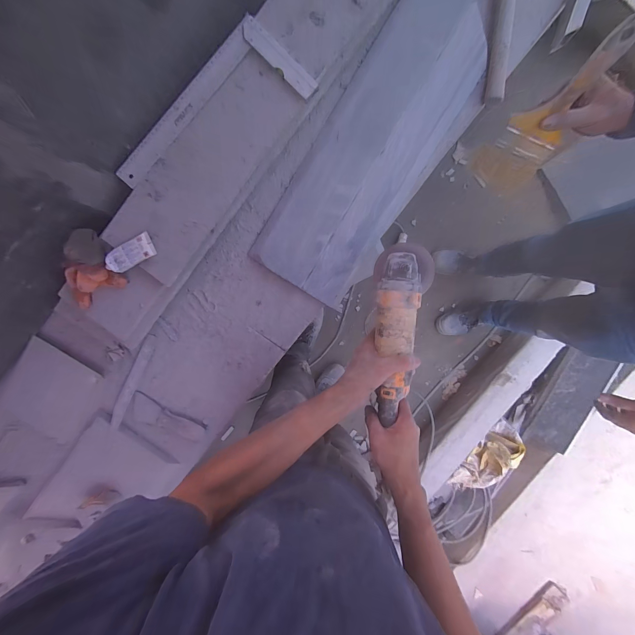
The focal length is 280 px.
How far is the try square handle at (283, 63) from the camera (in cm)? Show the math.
Endpoints: (241, 22), (313, 93)
Real size ≈ 17.2 cm
Size in pixels = √((313 - 241)² + (93 - 22)²) = 101 px
Depth = focal length · real size / size in pixels = 280 · 17.2 / 101 = 47.7 cm
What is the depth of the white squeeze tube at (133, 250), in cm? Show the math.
Endpoints: (106, 267), (152, 242)
Real size ≈ 9.5 cm
Size in pixels = √((152 - 106)² + (267 - 242)²) = 52 px
Depth = focal length · real size / size in pixels = 280 · 9.5 / 52 = 51.2 cm
